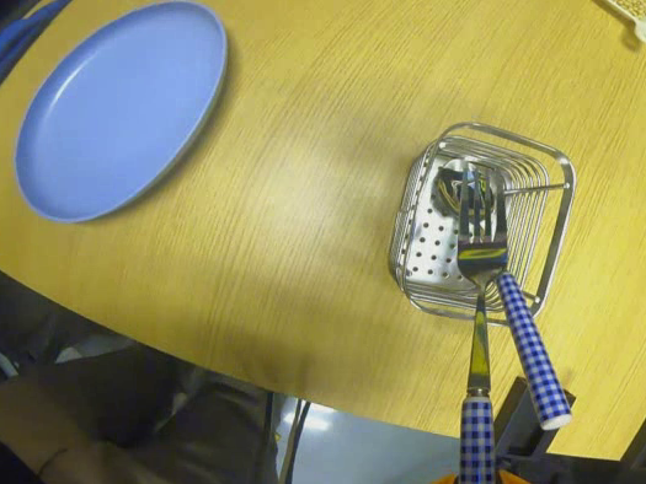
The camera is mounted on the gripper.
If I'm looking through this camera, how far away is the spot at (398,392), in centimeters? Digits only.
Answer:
27.4
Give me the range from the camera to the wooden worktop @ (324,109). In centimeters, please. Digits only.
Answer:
28.4
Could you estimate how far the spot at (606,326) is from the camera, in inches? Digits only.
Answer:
10.2
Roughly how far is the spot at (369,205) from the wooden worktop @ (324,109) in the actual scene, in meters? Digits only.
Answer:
0.092
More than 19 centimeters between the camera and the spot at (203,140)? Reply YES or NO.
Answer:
YES.
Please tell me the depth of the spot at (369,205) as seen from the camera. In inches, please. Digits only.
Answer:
11.1
